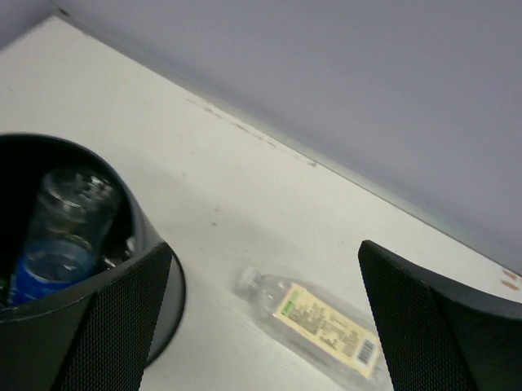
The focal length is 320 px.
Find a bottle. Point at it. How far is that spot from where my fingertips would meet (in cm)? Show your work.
Where the fingertips would meet: at (264, 239), depth: about 14.9 cm
Bottle: at (330, 334), depth: about 40.9 cm
Ahead = object depth - fingertip depth = 40.9 - 14.9 = 26.0 cm
Right of the fingertips: about 8.2 cm
Down from the fingertips: about 15.4 cm
Straight-line distance = sqrt(ahead^2 + right^2 + down^2) = sqrt(26.0^2 + 8.2^2 + 15.4^2) = 31.3 cm
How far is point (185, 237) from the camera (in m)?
0.52
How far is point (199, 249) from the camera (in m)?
0.52
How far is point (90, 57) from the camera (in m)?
0.65
